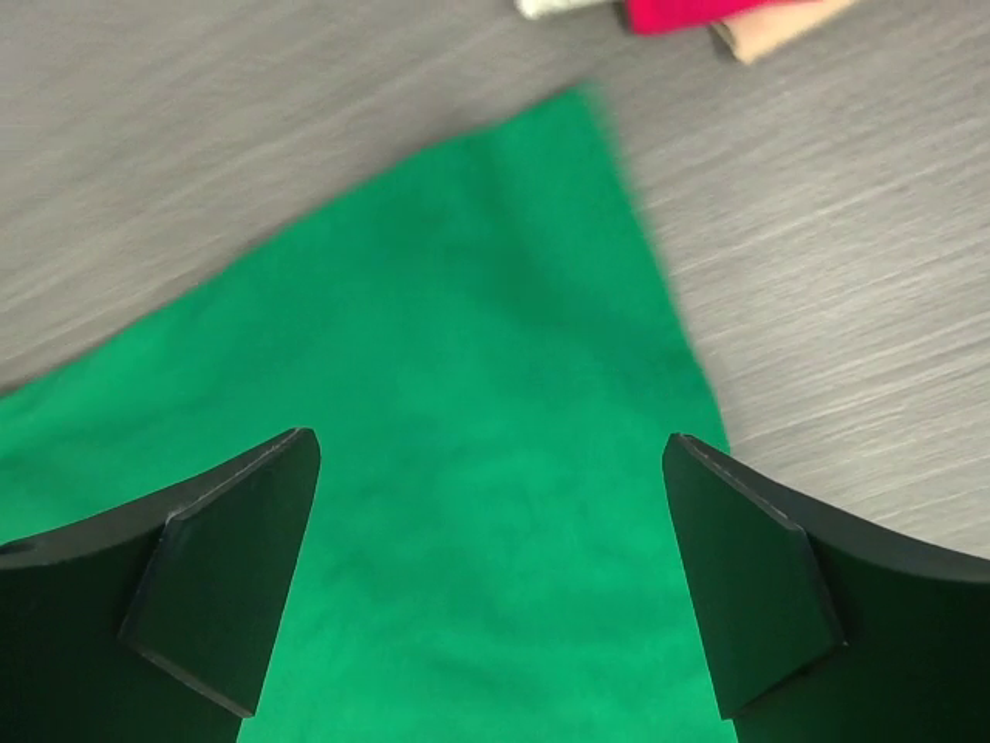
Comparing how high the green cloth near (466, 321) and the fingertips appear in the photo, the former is higher.
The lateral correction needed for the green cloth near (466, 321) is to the left.
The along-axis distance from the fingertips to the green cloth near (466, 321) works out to 12.2 cm.
